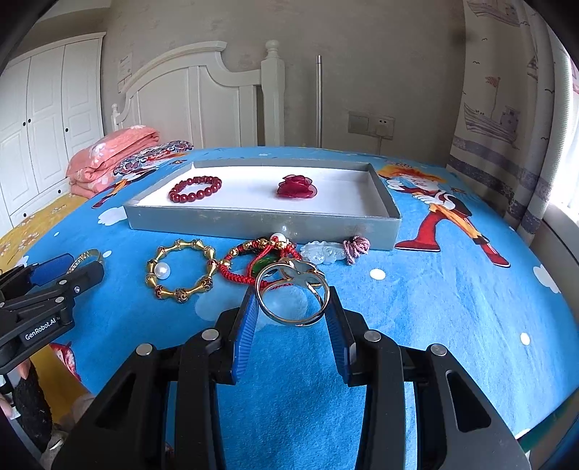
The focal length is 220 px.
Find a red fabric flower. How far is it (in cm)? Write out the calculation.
Location: (294, 185)
Opposite edges: (278, 186), (315, 187)
Apparent size = sqrt((315 - 278)^2 + (187 - 186)^2) = 37 px
Actual size: about 4.5 cm
Distance from the camera = focal length * actual size / apparent size = 220 * 4.5 / 37 = 26.8 cm
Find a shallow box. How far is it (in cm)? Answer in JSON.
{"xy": [353, 203], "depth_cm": 25.8}
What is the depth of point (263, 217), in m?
0.184
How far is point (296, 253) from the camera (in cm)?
17.2
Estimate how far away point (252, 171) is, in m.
0.327
